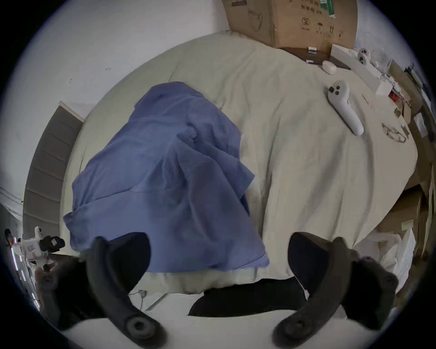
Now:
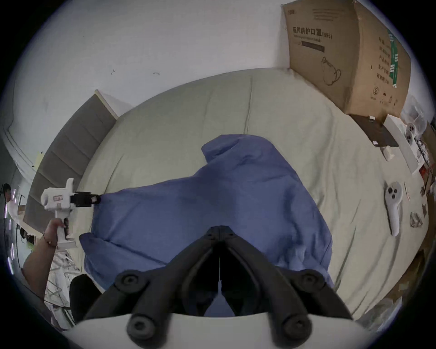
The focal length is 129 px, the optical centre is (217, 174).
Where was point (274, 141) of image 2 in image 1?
[189, 80]
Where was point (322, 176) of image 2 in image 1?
[228, 88]
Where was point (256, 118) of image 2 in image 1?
[178, 72]
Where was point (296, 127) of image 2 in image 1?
[211, 65]
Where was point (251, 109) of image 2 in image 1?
[177, 67]
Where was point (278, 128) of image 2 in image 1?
[194, 71]
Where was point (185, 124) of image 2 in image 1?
[129, 97]
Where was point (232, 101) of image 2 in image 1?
[165, 67]
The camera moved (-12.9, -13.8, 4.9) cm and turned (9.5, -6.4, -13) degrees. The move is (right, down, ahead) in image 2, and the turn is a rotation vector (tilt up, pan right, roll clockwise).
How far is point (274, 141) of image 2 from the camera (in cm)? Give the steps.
In image 1: (189, 80)
Lens distortion: too large to triangulate
Estimated depth ≈ 28.8 cm
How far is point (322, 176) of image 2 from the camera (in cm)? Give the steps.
In image 1: (228, 88)
Lens distortion: too large to triangulate
Estimated depth ≈ 21.2 cm
